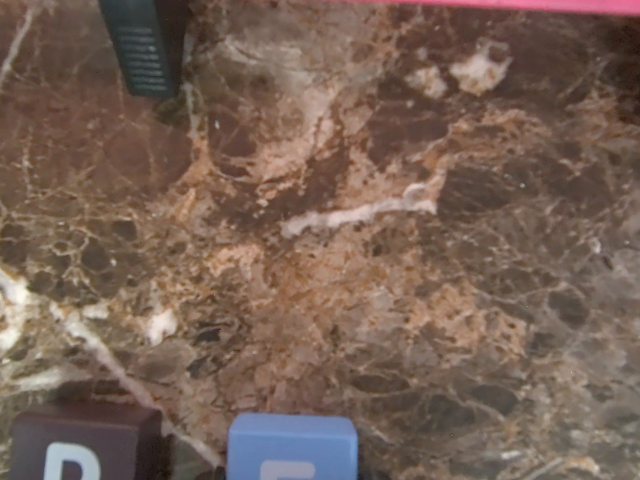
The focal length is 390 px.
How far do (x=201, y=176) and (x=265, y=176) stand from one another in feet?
0.059

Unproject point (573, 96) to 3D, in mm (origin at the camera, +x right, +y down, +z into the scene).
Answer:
(69, -36, 115)

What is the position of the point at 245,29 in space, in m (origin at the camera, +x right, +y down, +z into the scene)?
(-0.022, -0.056, 0.114)

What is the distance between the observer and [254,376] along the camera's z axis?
0.333ft

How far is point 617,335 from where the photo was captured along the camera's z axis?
108 mm

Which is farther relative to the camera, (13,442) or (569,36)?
(569,36)

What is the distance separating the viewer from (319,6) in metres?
0.115

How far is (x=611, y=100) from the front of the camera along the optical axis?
116 millimetres

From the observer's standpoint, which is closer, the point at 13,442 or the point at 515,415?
the point at 13,442

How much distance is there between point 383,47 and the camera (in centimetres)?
11.5

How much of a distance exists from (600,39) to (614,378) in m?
0.086

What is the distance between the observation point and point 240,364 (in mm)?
102

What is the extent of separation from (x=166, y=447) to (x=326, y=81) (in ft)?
0.337

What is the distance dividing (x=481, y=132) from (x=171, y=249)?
3.55 inches

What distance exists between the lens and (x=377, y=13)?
0.116m

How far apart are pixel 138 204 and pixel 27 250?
33 millimetres

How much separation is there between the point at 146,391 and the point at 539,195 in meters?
0.117

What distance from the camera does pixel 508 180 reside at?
0.366 ft

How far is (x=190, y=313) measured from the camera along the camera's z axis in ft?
0.337

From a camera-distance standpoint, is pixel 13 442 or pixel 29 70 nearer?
pixel 13 442

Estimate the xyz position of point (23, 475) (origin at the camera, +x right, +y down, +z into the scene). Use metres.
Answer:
(-0.068, 0.050, 0.082)
